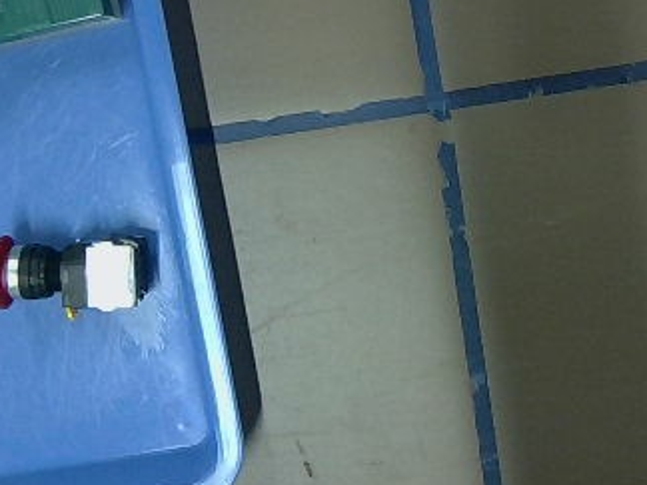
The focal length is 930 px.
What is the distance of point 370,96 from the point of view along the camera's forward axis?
492 mm

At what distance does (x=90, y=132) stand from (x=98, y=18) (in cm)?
6.3

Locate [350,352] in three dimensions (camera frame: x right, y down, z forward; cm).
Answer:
(1.5, 6.1, 52.0)

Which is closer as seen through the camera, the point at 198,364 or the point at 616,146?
the point at 616,146

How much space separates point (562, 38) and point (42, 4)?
266mm

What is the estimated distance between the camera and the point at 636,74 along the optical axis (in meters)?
0.478

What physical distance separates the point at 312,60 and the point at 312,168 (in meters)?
0.058

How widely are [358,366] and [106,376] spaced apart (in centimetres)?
14.0

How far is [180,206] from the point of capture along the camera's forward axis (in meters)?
0.487

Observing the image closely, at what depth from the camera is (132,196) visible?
0.512 meters

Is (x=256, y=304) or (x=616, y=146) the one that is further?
(x=256, y=304)

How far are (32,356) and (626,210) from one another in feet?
1.105

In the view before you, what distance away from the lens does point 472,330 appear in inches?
20.17

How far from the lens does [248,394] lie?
1.738 feet

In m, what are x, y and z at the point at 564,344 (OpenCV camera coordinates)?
(0.133, 0.057, 0.510)

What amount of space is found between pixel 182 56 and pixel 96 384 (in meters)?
0.188

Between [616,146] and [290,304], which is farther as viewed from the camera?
[290,304]

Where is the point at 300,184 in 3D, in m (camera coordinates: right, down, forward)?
(-0.012, -0.032, 0.505)

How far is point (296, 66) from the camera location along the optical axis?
1.615 ft

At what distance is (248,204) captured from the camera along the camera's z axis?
509 millimetres

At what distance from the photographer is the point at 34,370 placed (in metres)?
0.536
